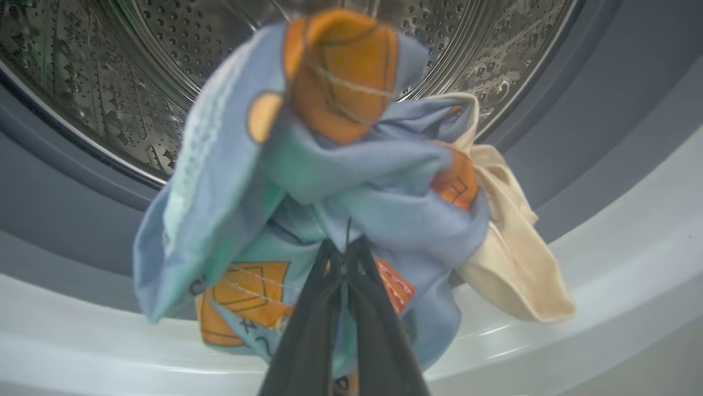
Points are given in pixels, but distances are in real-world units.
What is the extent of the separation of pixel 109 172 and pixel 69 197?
35 millimetres

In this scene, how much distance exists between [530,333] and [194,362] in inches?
8.19

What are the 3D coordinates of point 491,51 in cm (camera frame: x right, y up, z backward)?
(18.4, 18.5, -34.7)

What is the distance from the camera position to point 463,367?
176 mm

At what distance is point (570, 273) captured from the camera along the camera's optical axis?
0.455 ft

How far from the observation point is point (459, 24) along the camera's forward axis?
35.9cm

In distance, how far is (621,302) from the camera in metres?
0.140

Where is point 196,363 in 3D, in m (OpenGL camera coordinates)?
(-0.096, -0.106, -0.165)

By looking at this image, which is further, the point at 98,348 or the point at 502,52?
the point at 502,52

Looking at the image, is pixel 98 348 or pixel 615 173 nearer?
pixel 615 173

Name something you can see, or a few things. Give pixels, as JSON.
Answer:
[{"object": "clothes", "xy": [329, 181]}]

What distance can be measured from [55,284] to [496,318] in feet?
0.733

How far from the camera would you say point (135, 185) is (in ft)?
0.572

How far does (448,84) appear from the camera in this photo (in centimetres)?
39.5

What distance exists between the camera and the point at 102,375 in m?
0.152

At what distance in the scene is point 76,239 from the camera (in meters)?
0.124

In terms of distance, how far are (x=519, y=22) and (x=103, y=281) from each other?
440 millimetres

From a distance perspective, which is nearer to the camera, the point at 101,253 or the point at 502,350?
the point at 101,253
